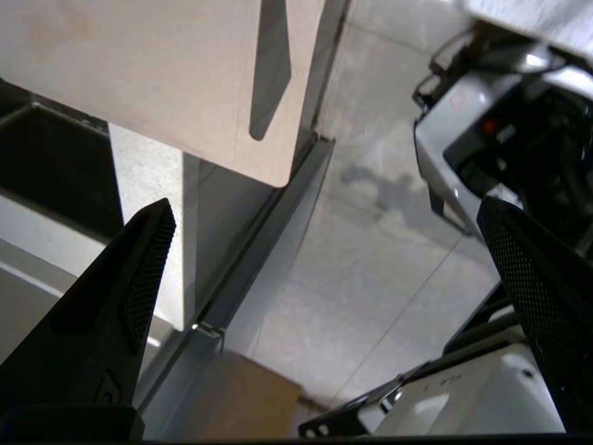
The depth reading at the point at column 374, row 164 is 52.3 inches.
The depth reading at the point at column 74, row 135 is 33.3 inches.
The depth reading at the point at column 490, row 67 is 32.1 inches.
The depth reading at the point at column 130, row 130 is 17.9 inches.
